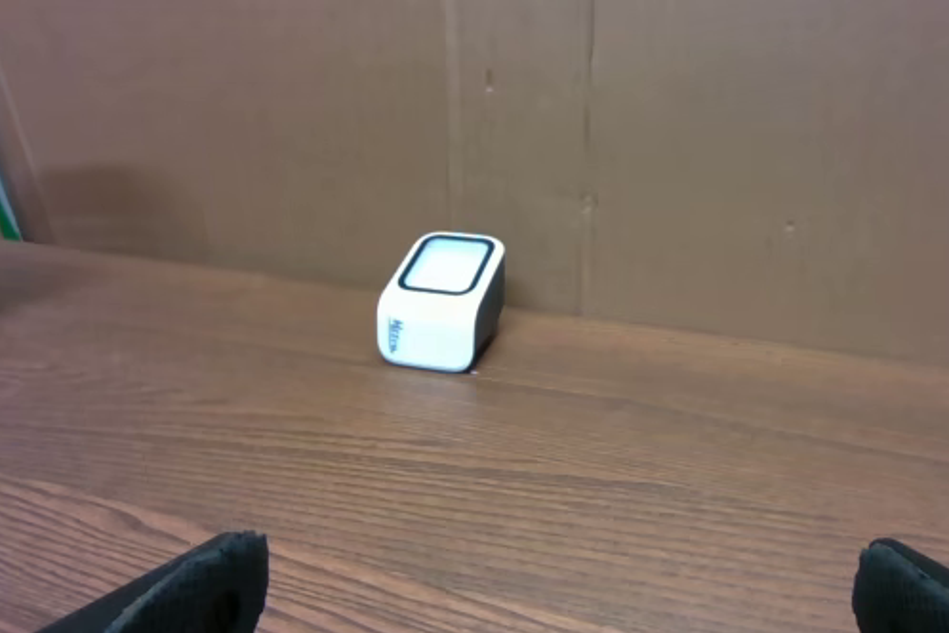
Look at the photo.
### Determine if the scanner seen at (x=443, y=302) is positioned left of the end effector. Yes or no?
Yes.

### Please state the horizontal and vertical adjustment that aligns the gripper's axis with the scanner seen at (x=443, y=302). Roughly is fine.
Left: 4 in, down: 4 in.

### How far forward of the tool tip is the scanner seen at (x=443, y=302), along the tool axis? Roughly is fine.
Approx. 16 in.

